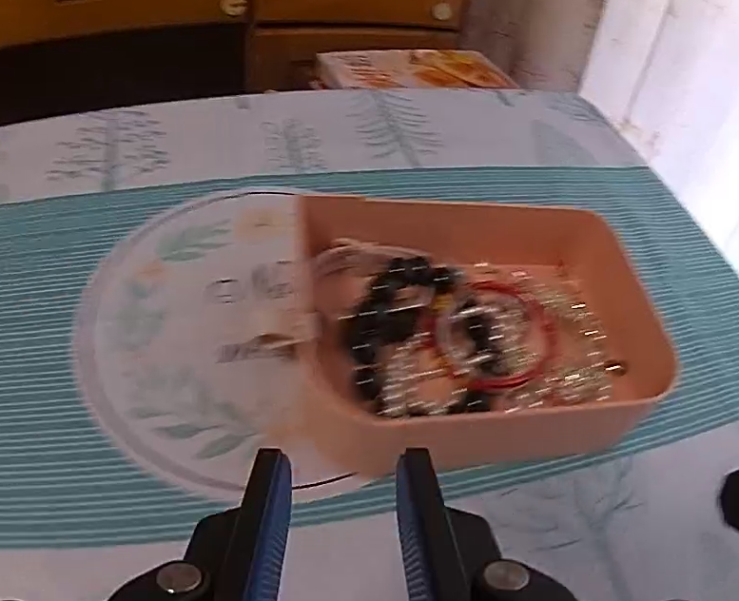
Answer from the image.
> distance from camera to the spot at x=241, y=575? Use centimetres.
Approximately 7.8 cm.
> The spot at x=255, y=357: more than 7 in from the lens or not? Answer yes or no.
yes
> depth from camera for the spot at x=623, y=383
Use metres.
Roughly 0.286 m.
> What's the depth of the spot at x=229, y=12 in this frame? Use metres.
I'd say 0.762 m.
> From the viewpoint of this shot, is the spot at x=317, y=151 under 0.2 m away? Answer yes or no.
no
